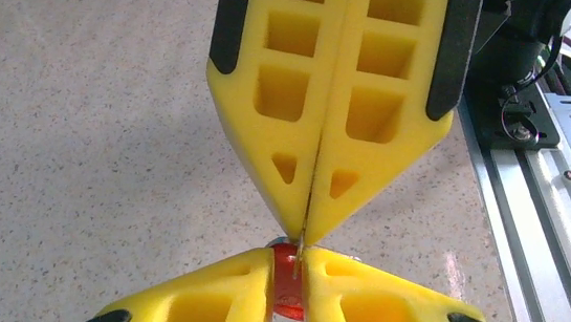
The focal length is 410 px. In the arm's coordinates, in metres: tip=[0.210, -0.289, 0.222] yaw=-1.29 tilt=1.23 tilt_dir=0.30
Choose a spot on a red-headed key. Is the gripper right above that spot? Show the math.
Red-headed key: at (284, 283)
Going straight down, the gripper lands at: (287, 270)
Error right in the picture ≈ -0.001 m
Error up in the picture ≈ 0.000 m
Picture right, in the arm's axes = (cos(yaw), sin(yaw)) = (cos(-1.29), sin(-1.29)) = (0.277, -0.961)
Picture up, in the arm's axes = (-sin(yaw), cos(yaw)) = (0.961, 0.277)
Move = error right · picture right + error up · picture up = -0.001 · (0.277, -0.961) + 0.000 · (0.961, 0.277) = (0.000, 0.001) m
Goal = tip + move = (0.210, -0.289) + (0.000, 0.001) = (0.210, -0.288) m
Length of the move = √(0.000² + 0.001²) = 0.001 m
Lined up (within 0.02 m)? 0.001 < 0.02, so yes
